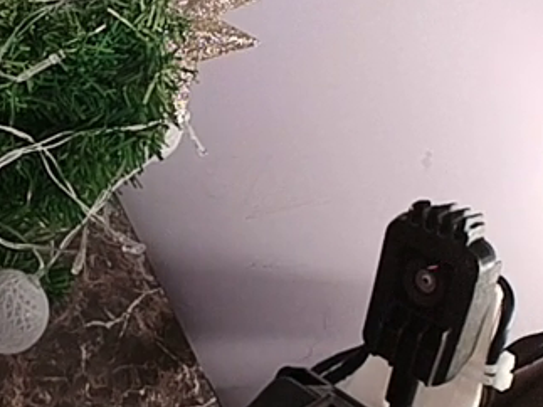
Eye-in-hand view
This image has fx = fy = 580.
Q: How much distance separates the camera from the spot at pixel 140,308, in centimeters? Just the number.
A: 69.1
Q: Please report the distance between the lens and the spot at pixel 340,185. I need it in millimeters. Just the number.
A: 786
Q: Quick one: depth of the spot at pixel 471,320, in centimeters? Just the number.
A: 17.1
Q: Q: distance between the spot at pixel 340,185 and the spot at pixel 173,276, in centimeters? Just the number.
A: 28.0
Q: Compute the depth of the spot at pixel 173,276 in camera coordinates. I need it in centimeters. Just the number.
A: 84.6
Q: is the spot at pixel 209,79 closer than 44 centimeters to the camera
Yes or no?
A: no
